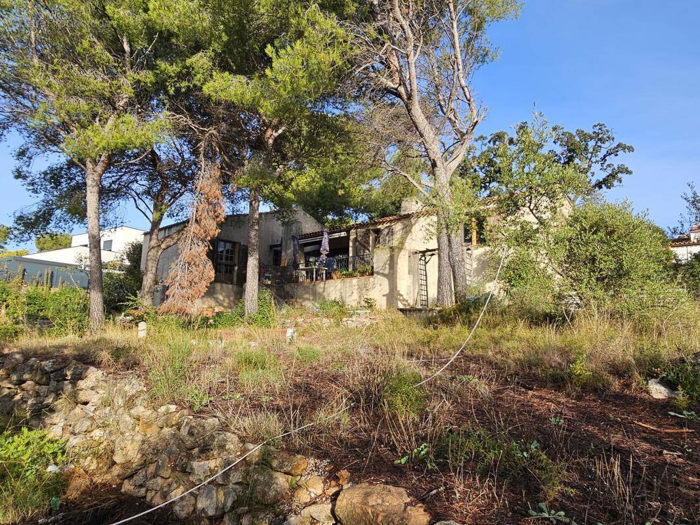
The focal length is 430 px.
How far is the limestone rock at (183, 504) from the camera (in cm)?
433.6
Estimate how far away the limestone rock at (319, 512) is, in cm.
341.6
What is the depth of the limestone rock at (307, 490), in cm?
364.3
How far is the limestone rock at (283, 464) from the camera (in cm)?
388.1
